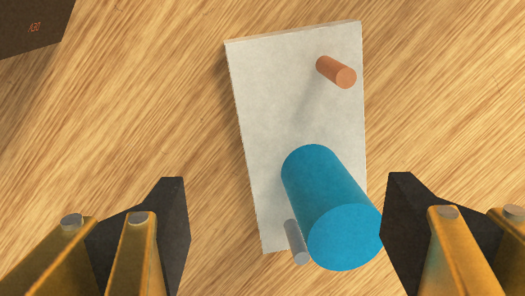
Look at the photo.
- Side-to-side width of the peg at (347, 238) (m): 0.033
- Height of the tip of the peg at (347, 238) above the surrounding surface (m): 0.060
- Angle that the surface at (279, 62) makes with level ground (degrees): 0
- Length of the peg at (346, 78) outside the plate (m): 0.032
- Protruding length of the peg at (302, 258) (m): 0.030
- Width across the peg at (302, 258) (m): 0.008
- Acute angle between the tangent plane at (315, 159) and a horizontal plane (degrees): 90
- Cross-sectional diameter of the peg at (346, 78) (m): 0.009
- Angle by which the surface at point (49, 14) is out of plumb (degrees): 0
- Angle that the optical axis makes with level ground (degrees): 66
